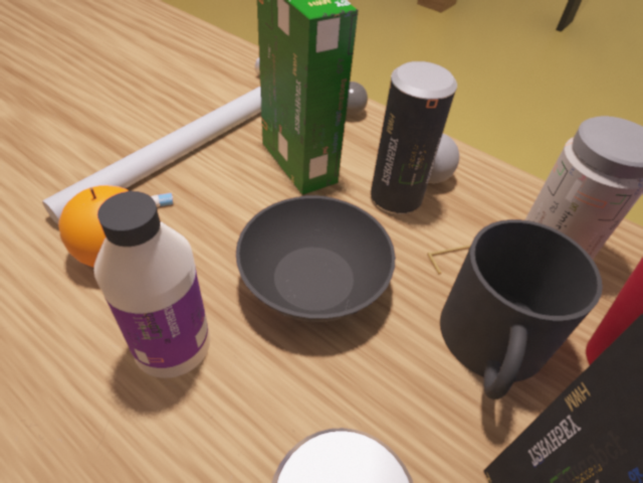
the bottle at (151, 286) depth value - 26.7 cm
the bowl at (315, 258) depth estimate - 41.7 cm
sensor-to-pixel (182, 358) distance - 32.8 cm
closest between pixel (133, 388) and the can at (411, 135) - pixel (133, 388)
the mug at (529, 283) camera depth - 38.2 cm
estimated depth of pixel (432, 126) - 38.7 cm
